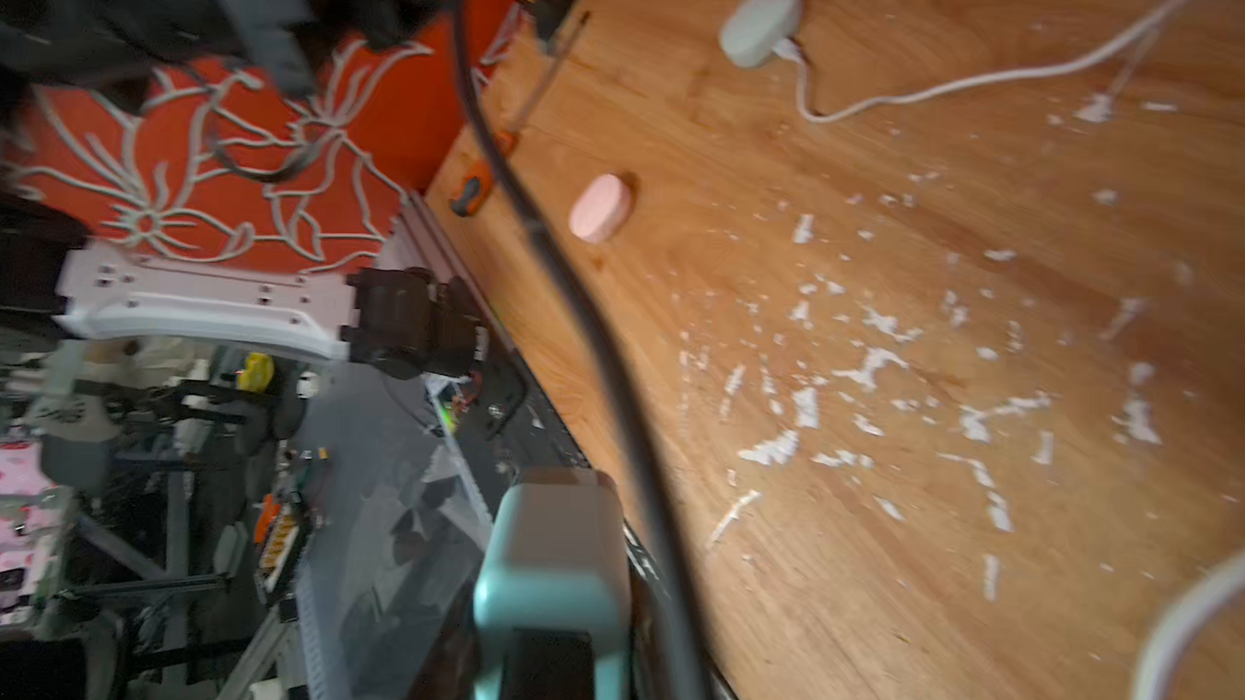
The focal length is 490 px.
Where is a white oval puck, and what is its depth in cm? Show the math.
Position in the image: (758, 23)
Endpoints: (743, 0), (781, 39)
Size in the image = √((781 - 743)² + (39 - 0)²) = 54 px
True size ≈ 4.3 cm
Depth = focal length · true size / size in the image = 490 · 4.3 / 54 = 39.0 cm
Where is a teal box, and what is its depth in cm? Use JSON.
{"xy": [553, 554], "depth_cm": 8.3}
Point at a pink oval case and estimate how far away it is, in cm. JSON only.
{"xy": [599, 207], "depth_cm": 43.6}
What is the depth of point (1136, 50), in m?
0.244
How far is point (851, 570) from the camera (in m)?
0.273
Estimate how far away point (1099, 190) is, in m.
0.242
